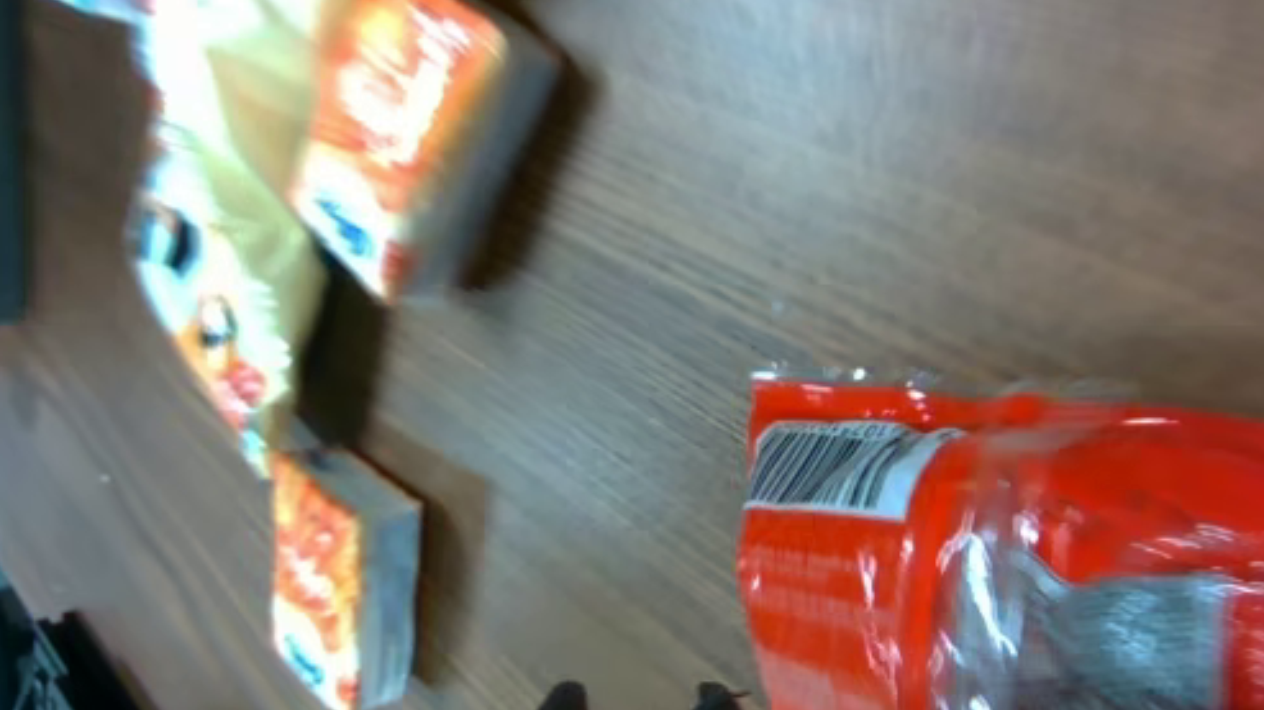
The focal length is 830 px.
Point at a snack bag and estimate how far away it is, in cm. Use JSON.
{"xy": [439, 73], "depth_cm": 19.1}
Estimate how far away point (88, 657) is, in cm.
46.9
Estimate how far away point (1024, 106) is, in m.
0.143
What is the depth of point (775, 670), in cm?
13.8
